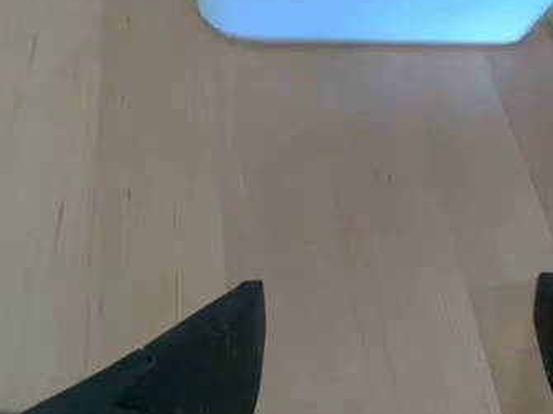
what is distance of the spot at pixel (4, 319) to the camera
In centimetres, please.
18.1
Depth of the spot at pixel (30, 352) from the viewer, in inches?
7.0
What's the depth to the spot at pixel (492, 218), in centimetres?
22.0
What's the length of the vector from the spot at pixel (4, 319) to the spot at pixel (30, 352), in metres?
0.015
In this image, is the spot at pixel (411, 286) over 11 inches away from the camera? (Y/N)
N
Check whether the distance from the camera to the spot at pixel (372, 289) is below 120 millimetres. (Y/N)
N
